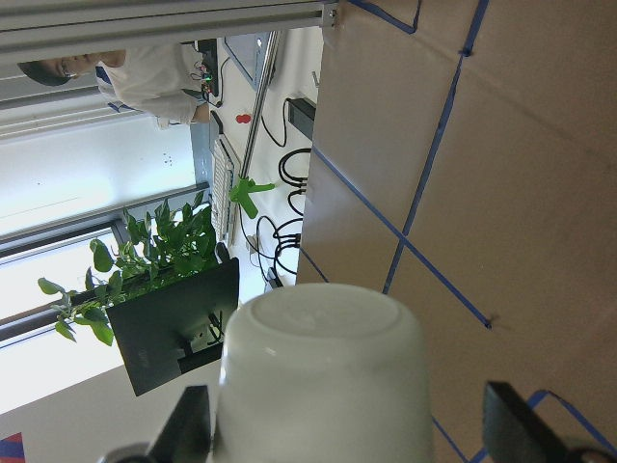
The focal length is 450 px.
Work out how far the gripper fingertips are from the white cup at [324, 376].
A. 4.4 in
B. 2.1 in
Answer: B.
